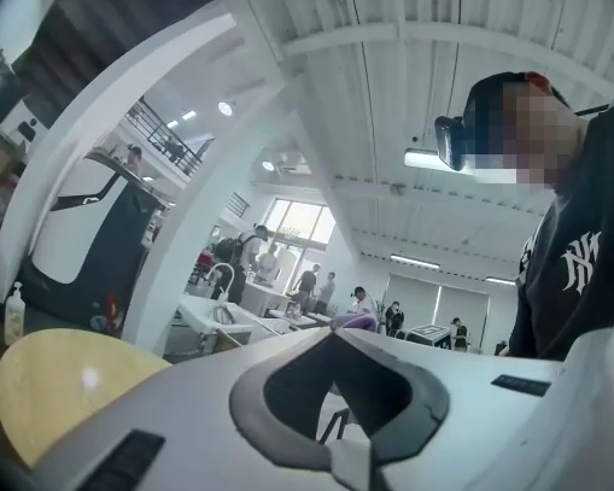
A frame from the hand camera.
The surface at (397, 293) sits 138.9 in from the camera.
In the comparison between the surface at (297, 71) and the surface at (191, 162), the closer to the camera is the surface at (297, 71).
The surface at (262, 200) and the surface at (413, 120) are 187.9 in apart.
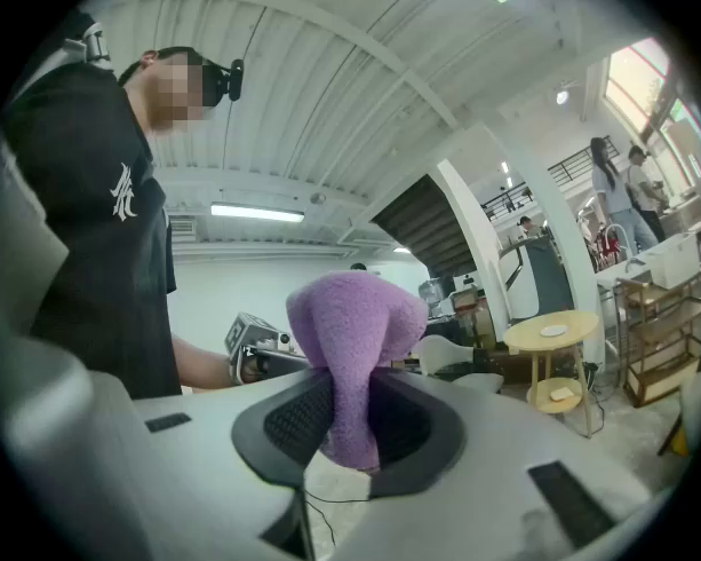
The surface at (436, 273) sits 139.8 in from the camera.
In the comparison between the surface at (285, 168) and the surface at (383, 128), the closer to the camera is the surface at (383, 128).
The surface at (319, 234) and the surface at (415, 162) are 81.9 in apart.
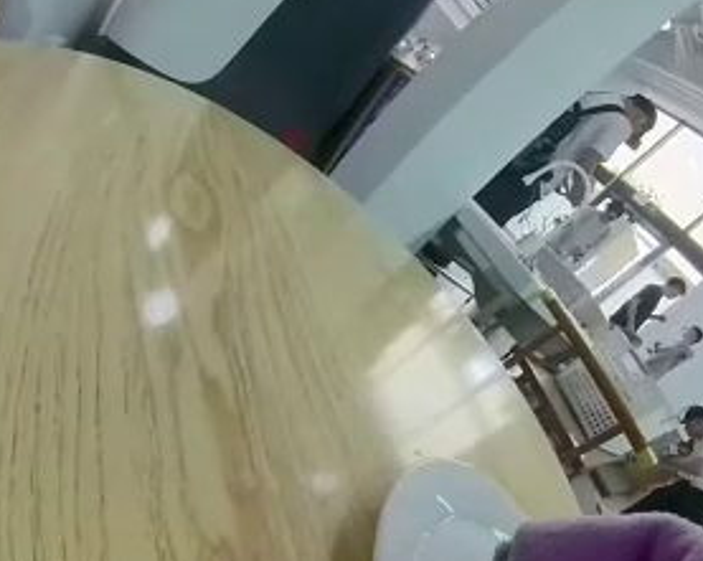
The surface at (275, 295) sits 7.5 in from the camera.
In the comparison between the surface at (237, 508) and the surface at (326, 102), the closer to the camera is the surface at (237, 508).
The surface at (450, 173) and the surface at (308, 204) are 22.2 in apart.
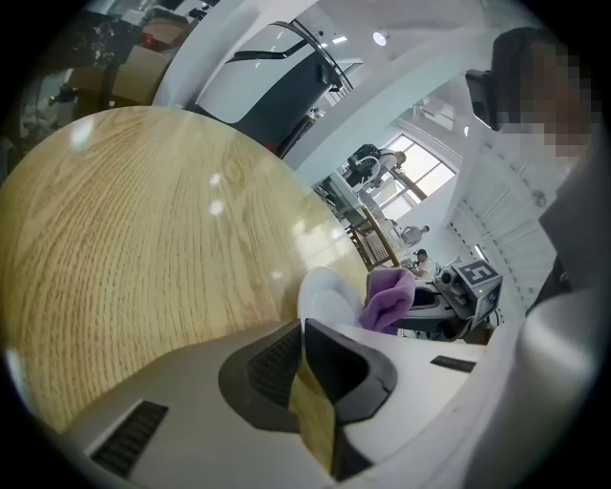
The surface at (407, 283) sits 5.7 in from the camera.
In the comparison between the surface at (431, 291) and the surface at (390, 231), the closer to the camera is the surface at (431, 291).
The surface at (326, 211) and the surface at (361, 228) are 17.7 in apart.
